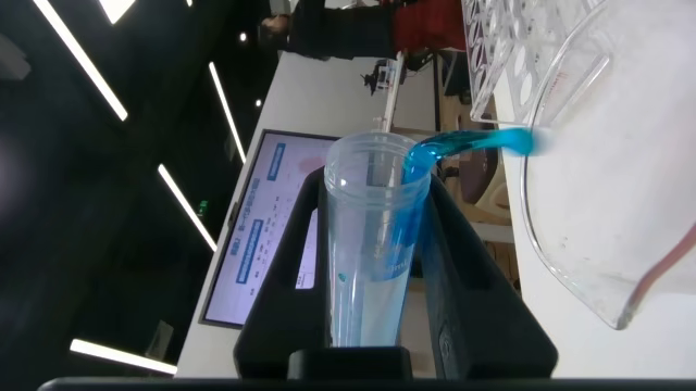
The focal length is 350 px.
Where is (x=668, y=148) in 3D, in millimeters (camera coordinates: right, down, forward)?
(178, -25, 189)

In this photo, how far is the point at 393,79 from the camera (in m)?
2.509

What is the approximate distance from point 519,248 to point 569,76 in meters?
0.162

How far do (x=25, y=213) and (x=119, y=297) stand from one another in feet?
4.424

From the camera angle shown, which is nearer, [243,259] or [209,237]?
[243,259]

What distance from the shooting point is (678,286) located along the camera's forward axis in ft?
0.574

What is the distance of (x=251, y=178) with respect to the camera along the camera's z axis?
3315 mm

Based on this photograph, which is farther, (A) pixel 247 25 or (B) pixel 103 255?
(A) pixel 247 25

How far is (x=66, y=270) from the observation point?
351.8cm

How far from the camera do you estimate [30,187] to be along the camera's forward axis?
321.6 cm

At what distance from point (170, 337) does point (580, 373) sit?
542.2cm

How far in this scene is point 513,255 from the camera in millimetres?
1869

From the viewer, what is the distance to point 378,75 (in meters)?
3.007

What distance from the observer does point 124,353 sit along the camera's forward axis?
4.107 meters

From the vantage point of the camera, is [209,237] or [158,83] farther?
[209,237]

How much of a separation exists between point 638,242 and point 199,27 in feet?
18.504

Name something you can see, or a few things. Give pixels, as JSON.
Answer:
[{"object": "tube", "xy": [374, 244]}, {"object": "thin stream", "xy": [472, 141]}]

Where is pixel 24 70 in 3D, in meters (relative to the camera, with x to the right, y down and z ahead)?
(-2.782, -1.090, 3.047)
